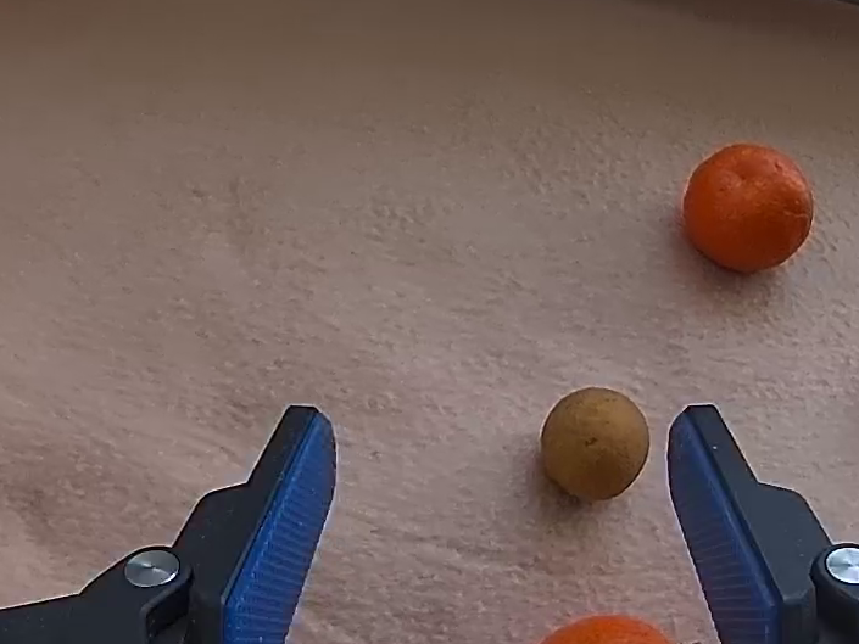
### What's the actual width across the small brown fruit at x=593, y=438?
Around 2.4 cm

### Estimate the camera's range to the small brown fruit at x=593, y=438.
Around 15.5 cm

